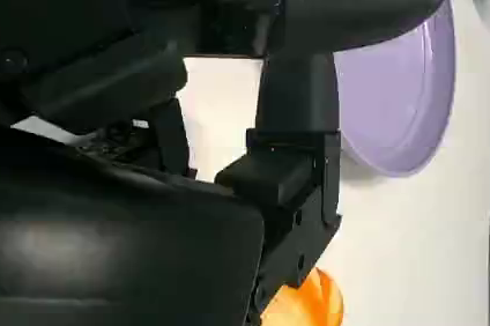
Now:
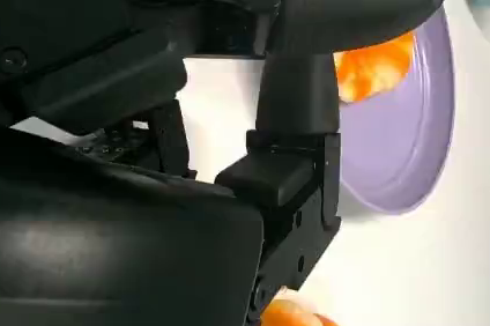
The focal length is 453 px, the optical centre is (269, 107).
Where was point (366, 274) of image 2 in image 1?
[363, 238]
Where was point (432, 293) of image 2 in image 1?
[426, 266]
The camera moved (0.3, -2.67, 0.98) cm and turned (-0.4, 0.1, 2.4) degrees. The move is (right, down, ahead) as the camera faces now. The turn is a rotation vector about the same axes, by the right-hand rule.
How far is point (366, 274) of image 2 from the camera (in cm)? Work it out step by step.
In image 1: (363, 238)
Lens distortion: small
With the camera's turn undone = (363, 238) rotated by (0.4, -0.1, -2.4) degrees = (367, 231)
Disparity in y = 231 - 274 = -43 px
Pixels from centre = 231 - 107 = 124 px
Depth = (focal length * move down - pixels from centre * move ahead) / disparity = (453 * (-2.67) - 124 * 0.98) / (-43) = (-1209.51 - 121.52) / (-43) = -1331.03 / (-43) = 31.0 cm
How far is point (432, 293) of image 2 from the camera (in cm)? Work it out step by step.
In image 1: (426, 266)
Lens distortion: small
With the camera's turn undone = (426, 266) rotated by (0.4, -0.1, -2.4) degrees = (431, 256)
Disparity in y = 256 - 293 = -37 px
Pixels from centre = 256 - 107 = 149 px
Depth = (focal length * move down - pixels from centre * move ahead) / disparity = (453 * (-2.67) - 149 * 0.98) / (-37) = (-1209.51 - 146.02) / (-37) = -1355.53 / (-37) = 36.6 cm
